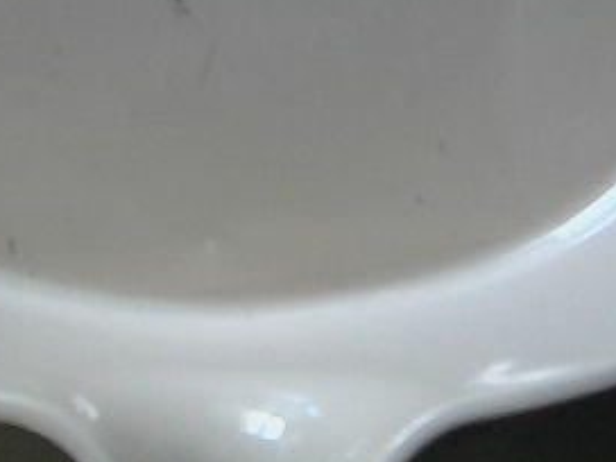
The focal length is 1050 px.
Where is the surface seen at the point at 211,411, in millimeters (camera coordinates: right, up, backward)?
(-14, -26, -149)

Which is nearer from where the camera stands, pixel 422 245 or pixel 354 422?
pixel 354 422

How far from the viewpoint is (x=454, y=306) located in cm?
18.2

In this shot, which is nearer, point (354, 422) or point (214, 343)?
point (354, 422)

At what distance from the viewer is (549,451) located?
20.8 centimetres

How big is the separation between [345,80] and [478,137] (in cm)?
2.5

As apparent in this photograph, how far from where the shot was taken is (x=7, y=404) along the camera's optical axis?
0.477 ft

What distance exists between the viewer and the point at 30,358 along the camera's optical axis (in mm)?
159

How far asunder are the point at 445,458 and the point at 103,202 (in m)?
0.082

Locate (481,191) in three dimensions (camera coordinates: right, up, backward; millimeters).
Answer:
(30, 7, -191)

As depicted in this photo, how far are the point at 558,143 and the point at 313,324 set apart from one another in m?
0.054

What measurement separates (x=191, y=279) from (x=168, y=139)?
0.025 m

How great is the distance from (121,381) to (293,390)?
2.6cm

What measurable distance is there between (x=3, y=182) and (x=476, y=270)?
0.084 meters

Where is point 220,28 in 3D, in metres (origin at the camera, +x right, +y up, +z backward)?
(-0.015, 0.036, -0.185)

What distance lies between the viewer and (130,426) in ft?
0.476

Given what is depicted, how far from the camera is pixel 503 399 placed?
0.151m

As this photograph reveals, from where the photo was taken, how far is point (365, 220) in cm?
18.9

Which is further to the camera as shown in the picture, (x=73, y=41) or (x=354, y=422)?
(x=73, y=41)

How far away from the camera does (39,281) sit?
0.597 ft

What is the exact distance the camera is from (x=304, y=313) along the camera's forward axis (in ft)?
0.604
